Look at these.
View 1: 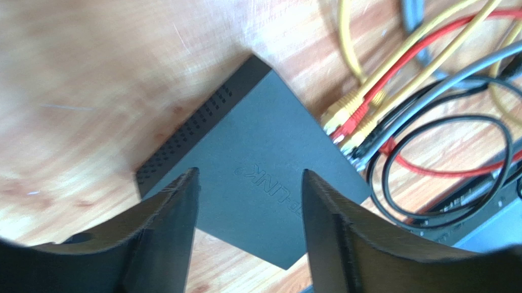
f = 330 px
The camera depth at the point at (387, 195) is 30.8 centimetres.
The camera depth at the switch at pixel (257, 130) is 18.4 centimetres.
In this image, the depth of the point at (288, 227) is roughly 24.8 centimetres.
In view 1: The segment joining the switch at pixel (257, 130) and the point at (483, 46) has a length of 22.6 centimetres.
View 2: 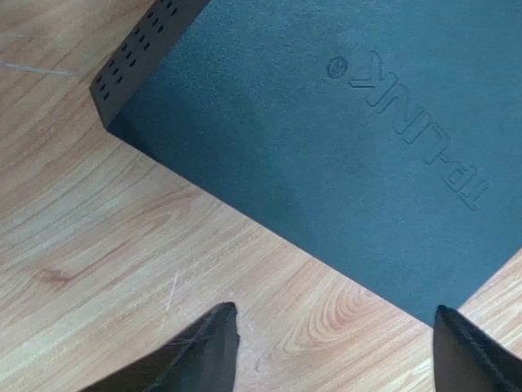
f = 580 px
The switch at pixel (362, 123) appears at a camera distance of 15.7 centimetres.
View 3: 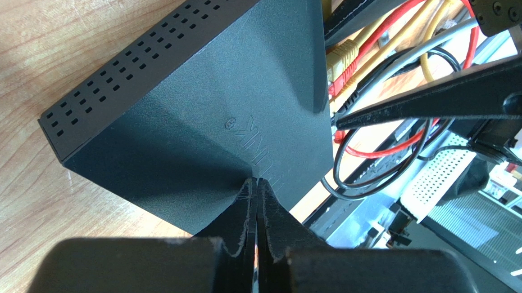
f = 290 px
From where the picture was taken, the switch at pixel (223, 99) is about 10.5 centimetres away.
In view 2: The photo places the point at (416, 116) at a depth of 16.2 centimetres.
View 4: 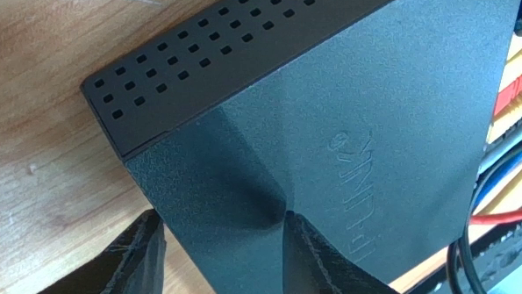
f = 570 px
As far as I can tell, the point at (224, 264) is 15.2 centimetres from the camera.
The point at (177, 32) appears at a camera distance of 12.0 centimetres.
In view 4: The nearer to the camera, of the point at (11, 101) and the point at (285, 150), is the point at (11, 101).
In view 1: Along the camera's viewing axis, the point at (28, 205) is 17.4 centimetres out.
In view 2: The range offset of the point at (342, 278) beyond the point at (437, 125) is 6.0 centimetres.
